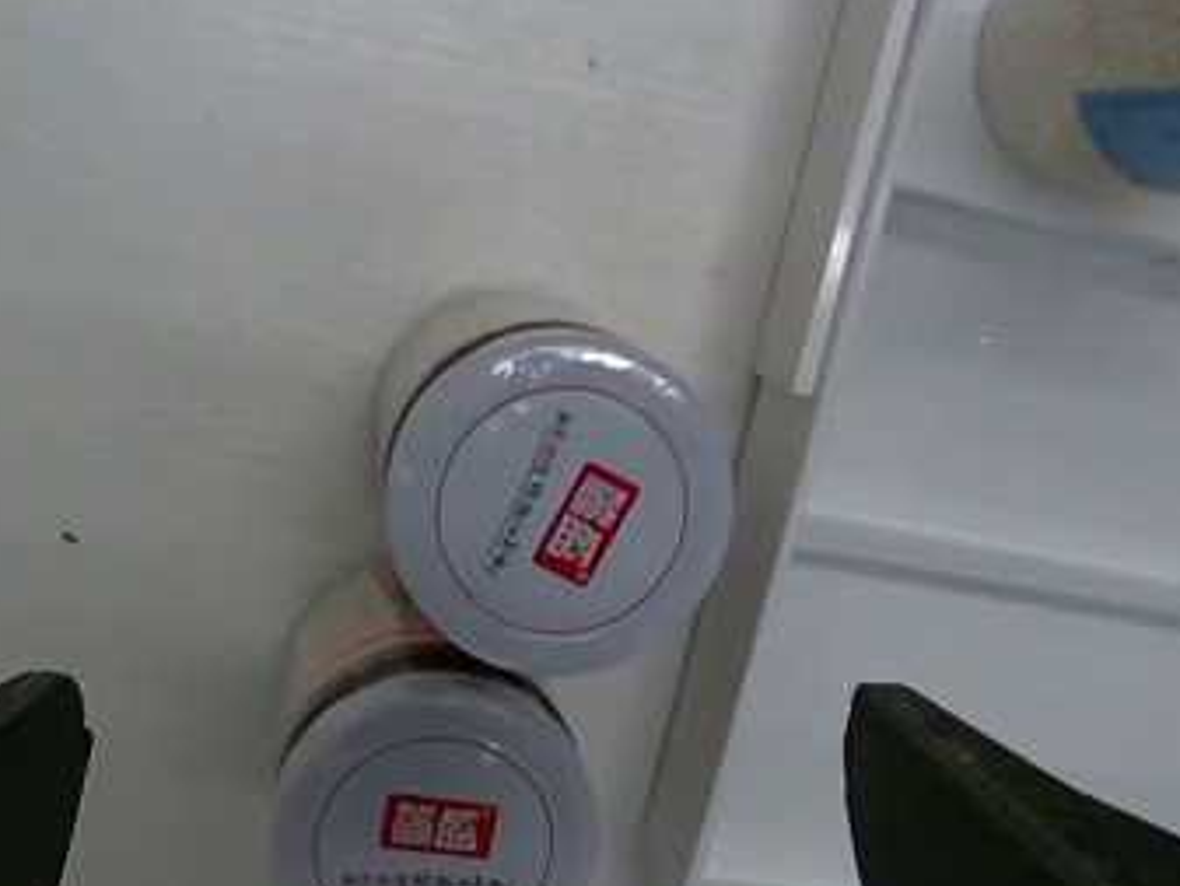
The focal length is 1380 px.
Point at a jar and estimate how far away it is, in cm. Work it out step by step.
Location: (558, 481)
Edge pixels: (383, 485), (730, 485)
Apparent size = 730 − 383 = 347 px
Real size ≈ 6.1 cm
Distance from the camera = focal length × real size ÷ apparent size = 1380 × 6.1 ÷ 347 = 24.3 cm
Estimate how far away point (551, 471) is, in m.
0.238
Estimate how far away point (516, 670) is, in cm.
24.7
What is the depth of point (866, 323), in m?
0.327
